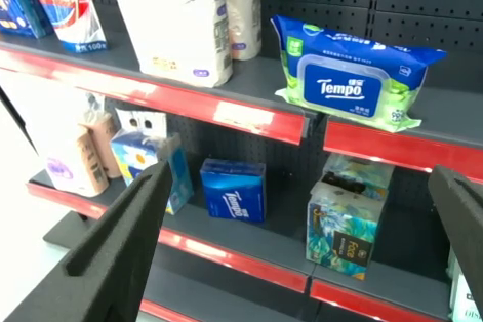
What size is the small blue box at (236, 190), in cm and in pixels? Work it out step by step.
Actual size ≈ 15.0 cm
Edges: (204, 187), (265, 193)
Size in pixels = √((265 − 204)² + (193 − 187)²) = 61 px
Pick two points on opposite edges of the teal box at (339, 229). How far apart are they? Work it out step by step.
Actual size ≈ 13.3 cm
Edges: (307, 220), (374, 240)
Size in pixels = √((374 − 307)² + (240 − 220)²) = 70 px
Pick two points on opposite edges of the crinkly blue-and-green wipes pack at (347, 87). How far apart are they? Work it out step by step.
Actual size ≈ 9.6 cm
Edges: (341, 116), (358, 37)
Size in pixels = √((358 − 341)² + (116 − 37)²) = 81 px
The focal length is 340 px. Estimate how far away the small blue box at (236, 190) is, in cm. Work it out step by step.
Distance from the camera = focal length × actual size ÷ size in pixels = 340 × 15.0 ÷ 61 = 83.6 cm
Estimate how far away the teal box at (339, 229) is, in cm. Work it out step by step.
Distance from the camera = focal length × actual size ÷ size in pixels = 340 × 13.3 ÷ 70 = 64.6 cm
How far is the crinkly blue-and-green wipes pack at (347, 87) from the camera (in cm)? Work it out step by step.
Distance from the camera = focal length × actual size ÷ size in pixels = 340 × 9.6 ÷ 81 = 40.3 cm
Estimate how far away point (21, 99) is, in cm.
81.9
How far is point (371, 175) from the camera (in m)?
0.671
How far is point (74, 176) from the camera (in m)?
0.983
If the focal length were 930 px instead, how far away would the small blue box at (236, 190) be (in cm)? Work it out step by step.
Distance from the camera = focal length × actual size ÷ size in pixels = 930 × 15.0 ÷ 61 = 228.7 cm
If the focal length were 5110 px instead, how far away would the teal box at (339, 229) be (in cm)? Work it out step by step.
Distance from the camera = focal length × actual size ÷ size in pixels = 5110 × 13.3 ÷ 70 = 970.9 cm
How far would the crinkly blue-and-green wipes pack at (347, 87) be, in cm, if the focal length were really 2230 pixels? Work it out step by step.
Distance from the camera = focal length × actual size ÷ size in pixels = 2230 × 9.6 ÷ 81 = 264.3 cm
